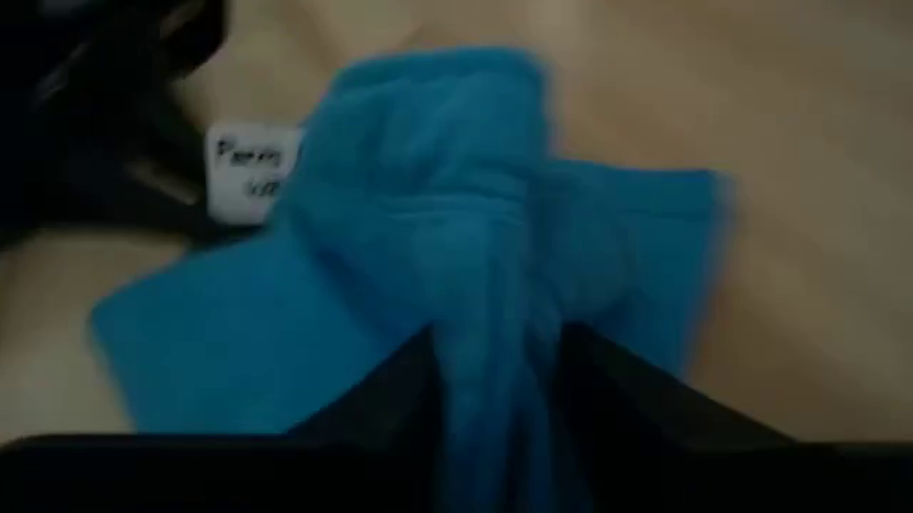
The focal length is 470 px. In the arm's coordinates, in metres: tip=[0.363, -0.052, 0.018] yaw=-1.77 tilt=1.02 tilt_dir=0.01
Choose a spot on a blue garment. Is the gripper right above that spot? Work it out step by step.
Blue garment: at (492, 241)
Spot straight below the gripper: (505, 338)
Error right in the picture ≈ 0.001 m
Error up in the picture ≈ 0.019 m
Picture right, in the arm's axes = (cos(yaw), sin(yaw)) = (cos(-1.77), sin(-1.77)) = (-0.198, -0.980)
Picture up, in the arm's axes = (-sin(yaw), cos(yaw)) = (0.980, -0.198)
Move = error right × picture right + error up × picture up = 0.001 × (-0.198, -0.980) + 0.019 × (0.980, -0.198) = (0.018, -0.005) m
Goal = tip + move = (0.363, -0.052) + (0.018, -0.005) = (0.381, -0.057) m
Distance to move = √(0.018² + (-0.005)²) = 0.019 m
Lined up (within 0.02 m)? 0.019 < 0.02, so yes
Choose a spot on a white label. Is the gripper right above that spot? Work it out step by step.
White label: at (251, 150)
Spot straight below the gripper: (505, 338)
Error right in the picture ≈ -0.084 m
Error up in the picture ≈ 0.078 m
Picture right, in the arm's axes = (cos(yaw), sin(yaw)) = (cos(-1.77), sin(-1.77)) = (-0.198, -0.980)
Picture up, in the arm's axes = (-sin(yaw), cos(yaw)) = (0.980, -0.198)
Move = error right × picture right + error up × picture up = -0.084 × (-0.198, -0.980) + 0.078 × (0.980, -0.198) = (0.093, 0.067) m
Goal = tip + move = (0.363, -0.052) + (0.093, 0.067) = (0.456, 0.015) m
Distance to move = √(0.093² + 0.067²) = 0.115 m
Lined up (within 0.02 m)? 0.115 ≥ 0.02, so no
